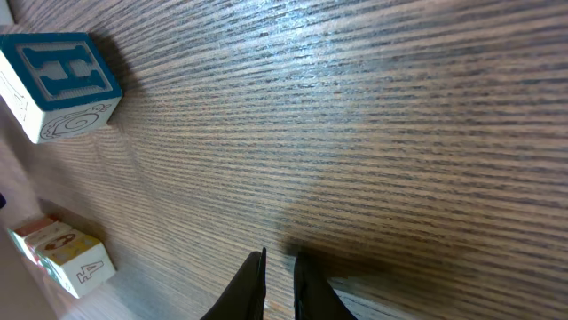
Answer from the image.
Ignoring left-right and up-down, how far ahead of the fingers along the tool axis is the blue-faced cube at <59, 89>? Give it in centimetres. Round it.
About 3 centimetres.

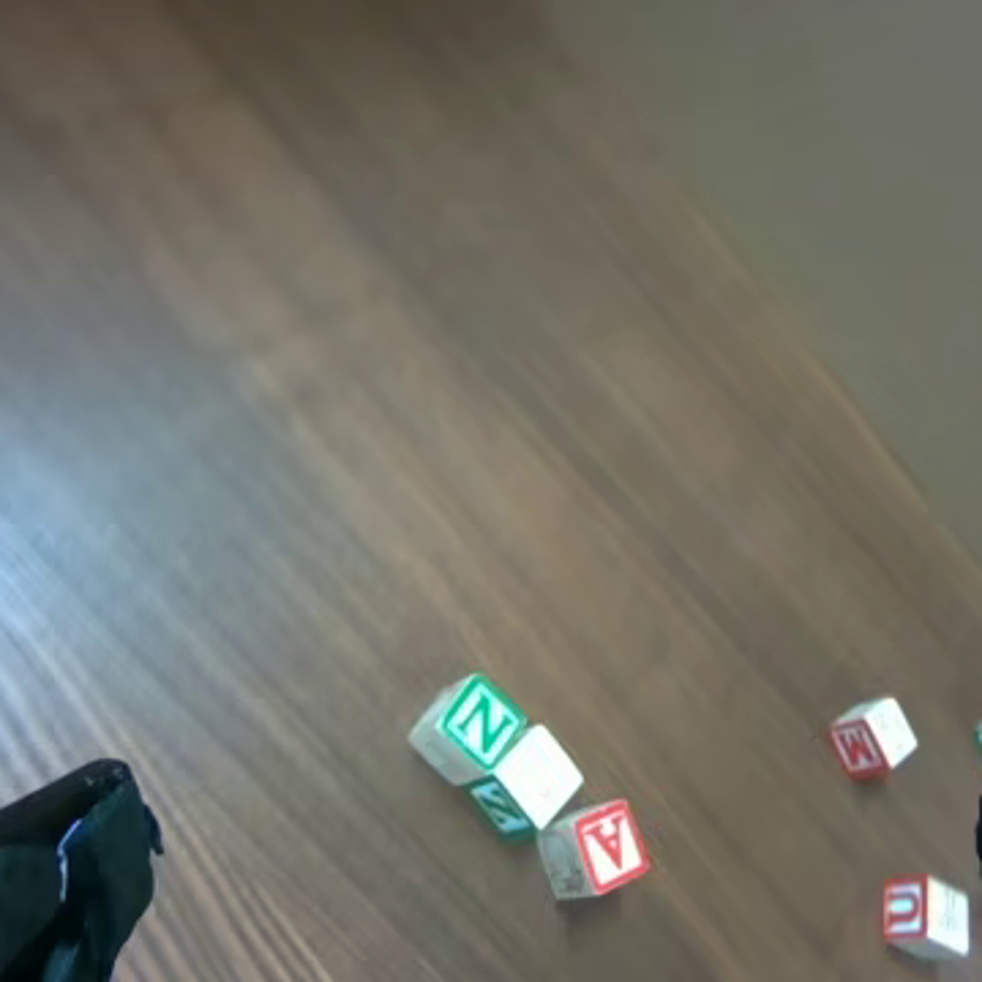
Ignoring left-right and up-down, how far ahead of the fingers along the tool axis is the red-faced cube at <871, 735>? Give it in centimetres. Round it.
About 29 centimetres.

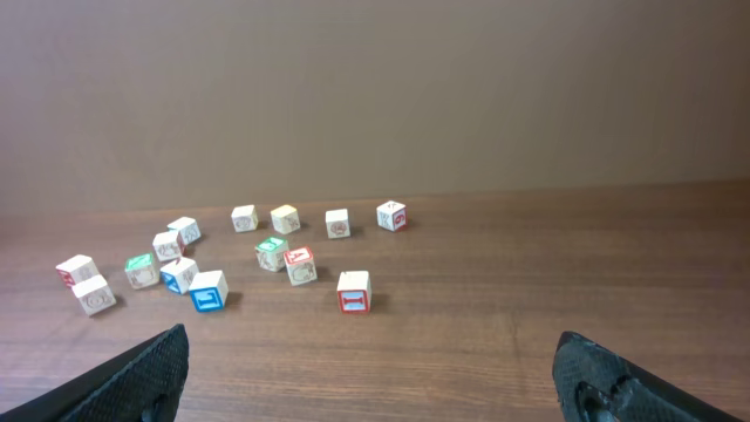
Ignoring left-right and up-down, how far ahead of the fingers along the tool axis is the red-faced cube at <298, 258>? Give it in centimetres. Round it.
About 30 centimetres.

